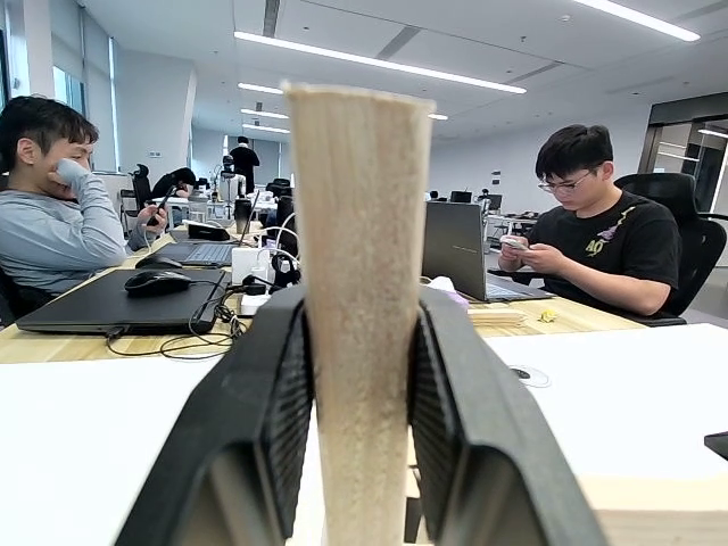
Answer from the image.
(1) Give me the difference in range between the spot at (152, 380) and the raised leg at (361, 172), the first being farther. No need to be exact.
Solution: Depth difference is 30 centimeters.
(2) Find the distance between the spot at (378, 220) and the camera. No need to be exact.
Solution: It's about 6 centimeters away.
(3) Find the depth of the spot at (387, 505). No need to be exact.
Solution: Around 9 centimeters.
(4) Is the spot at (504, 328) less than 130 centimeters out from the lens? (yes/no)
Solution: yes
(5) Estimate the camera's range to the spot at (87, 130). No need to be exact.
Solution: Roughly 95 centimeters.
